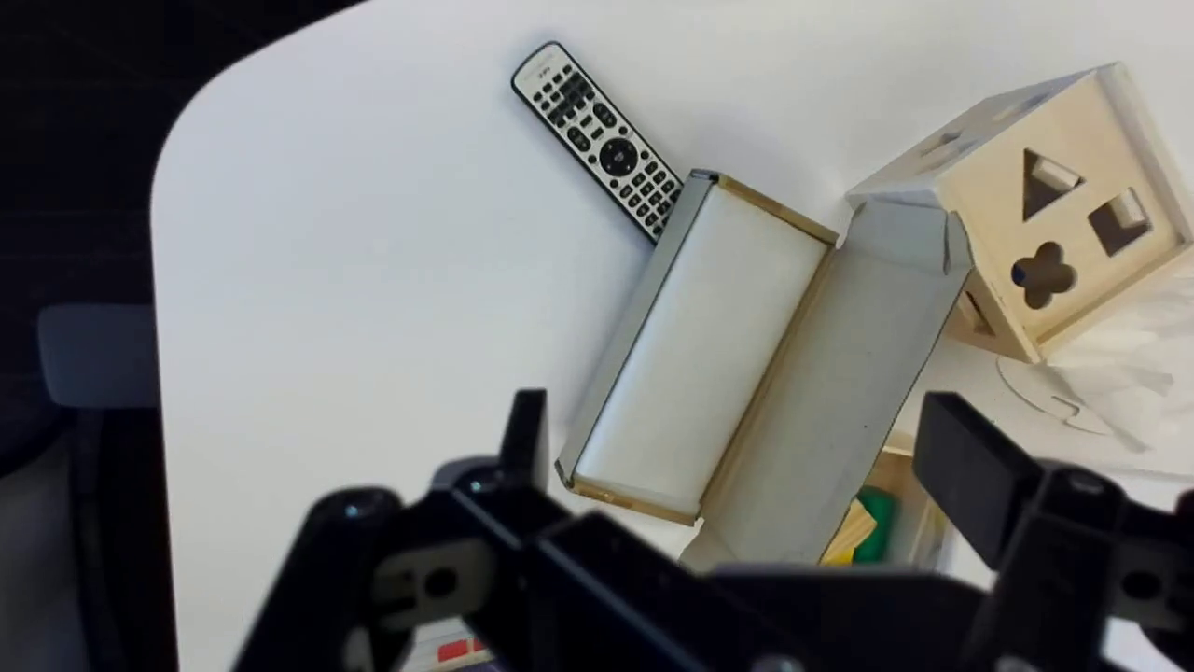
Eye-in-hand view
Input: Give me the range from the camera to the packing foam. Report lengths in cm.
Output: Around 53.6 cm.
Input: Find the distance between the remote control and the camera. Report lengths in cm.
Output: Around 53.8 cm.
Input: What's the biggest dimension of the packing foam (cm)?
Output: Around 24.6 cm.
Input: Report the depth value at the open cardboard box. Report lengths in cm.
Output: Around 49.9 cm.
